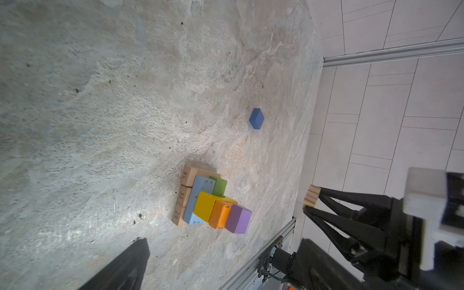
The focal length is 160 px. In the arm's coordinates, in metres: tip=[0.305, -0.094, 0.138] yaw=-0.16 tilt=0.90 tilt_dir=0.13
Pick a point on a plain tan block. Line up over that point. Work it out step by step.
Plain tan block: at (179, 210)
Spot straight below the gripper: (127, 186)
Gap right in the picture ≈ 0.056 m
Gap up in the picture ≈ -0.050 m
Picture right, in the arm's axes = (cos(yaw), sin(yaw)) = (cos(-0.16), sin(-0.16)) = (0.987, -0.159)
Picture up, in the arm's axes = (-sin(yaw), cos(yaw)) = (0.159, 0.987)
Move = gap right · picture right + gap up · picture up = 0.056 · (0.987, -0.159) + (-0.050) · (0.159, 0.987) = (0.047, -0.058) m
Goal = tip + move = (0.305, -0.094) + (0.047, -0.058) = (0.352, -0.152) m
Distance to move = √(0.047² + (-0.058)²) = 0.075 m
Already lined up (within 0.02 m)? 0.075 ≥ 0.02, so no
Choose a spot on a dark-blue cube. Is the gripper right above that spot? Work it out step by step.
Dark-blue cube: at (257, 118)
Spot straight below the gripper: (127, 186)
Gap right in the picture ≈ 0.245 m
Gap up in the picture ≈ 0.061 m
Picture right, in the arm's axes = (cos(yaw), sin(yaw)) = (cos(-0.16), sin(-0.16)) = (0.987, -0.159)
Picture up, in the arm's axes = (-sin(yaw), cos(yaw)) = (0.159, 0.987)
Move = gap right · picture right + gap up · picture up = 0.245 · (0.987, -0.159) + 0.061 · (0.159, 0.987) = (0.252, 0.021) m
Goal = tip + move = (0.305, -0.094) + (0.252, 0.021) = (0.557, -0.073) m
Distance to move = √(0.252² + 0.021²) = 0.253 m
Lined up (within 0.02 m)? 0.253 ≥ 0.02, so no
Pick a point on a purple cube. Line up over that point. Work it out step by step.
Purple cube: at (239, 218)
Spot straight below the gripper: (127, 186)
Gap right in the picture ≈ 0.084 m
Gap up in the picture ≈ -0.043 m
Picture right, in the arm's axes = (cos(yaw), sin(yaw)) = (cos(-0.16), sin(-0.16)) = (0.987, -0.159)
Picture up, in the arm's axes = (-sin(yaw), cos(yaw)) = (0.159, 0.987)
Move = gap right · picture right + gap up · picture up = 0.084 · (0.987, -0.159) + (-0.043) · (0.159, 0.987) = (0.076, -0.056) m
Goal = tip + move = (0.305, -0.094) + (0.076, -0.056) = (0.381, -0.150) m
Distance to move = √(0.076² + (-0.056)²) = 0.094 m
Already lined up (within 0.02 m)? 0.094 ≥ 0.02, so no
